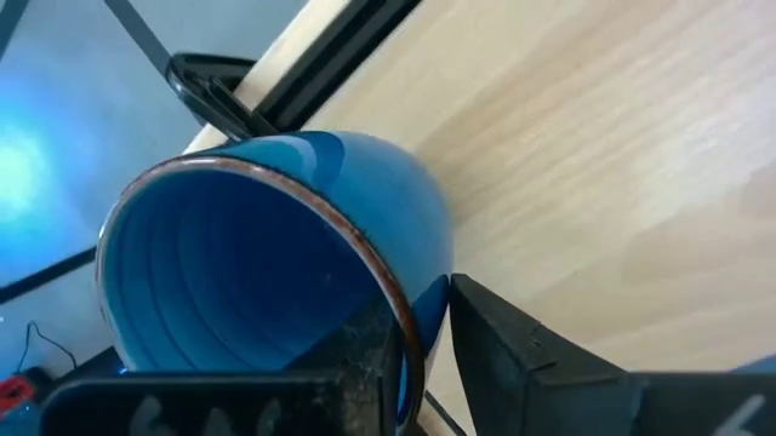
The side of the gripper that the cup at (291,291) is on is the left.
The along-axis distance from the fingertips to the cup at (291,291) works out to 34 mm.
